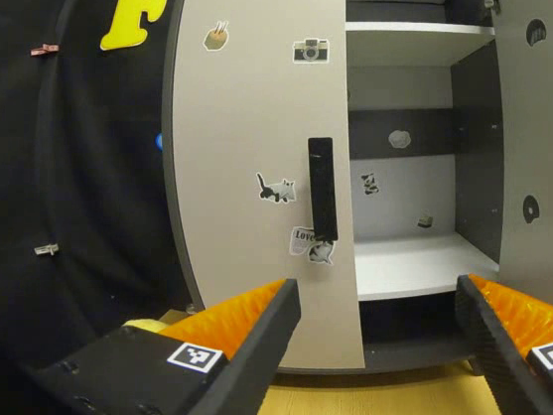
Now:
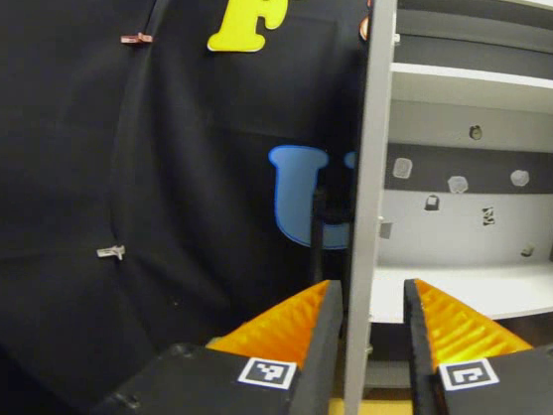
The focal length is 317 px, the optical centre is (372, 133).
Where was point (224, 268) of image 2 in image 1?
[141, 252]
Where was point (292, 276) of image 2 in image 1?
hidden
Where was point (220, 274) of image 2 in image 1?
[139, 258]
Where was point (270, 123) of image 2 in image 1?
[153, 110]
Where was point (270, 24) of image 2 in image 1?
[152, 17]
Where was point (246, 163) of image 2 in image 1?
[140, 152]
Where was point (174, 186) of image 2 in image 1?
[87, 180]
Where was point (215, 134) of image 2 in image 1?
[114, 127]
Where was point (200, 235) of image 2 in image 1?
[115, 224]
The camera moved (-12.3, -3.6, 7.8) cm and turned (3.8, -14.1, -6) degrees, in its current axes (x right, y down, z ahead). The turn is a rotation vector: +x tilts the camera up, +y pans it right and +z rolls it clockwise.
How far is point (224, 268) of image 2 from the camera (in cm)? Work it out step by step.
In image 1: (141, 252)
Lens distortion: too large to triangulate
Depth by eye ≈ 69.5 cm
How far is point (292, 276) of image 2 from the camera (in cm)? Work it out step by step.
In image 1: hidden, so can't triangulate
Depth by eye ≈ 69.3 cm
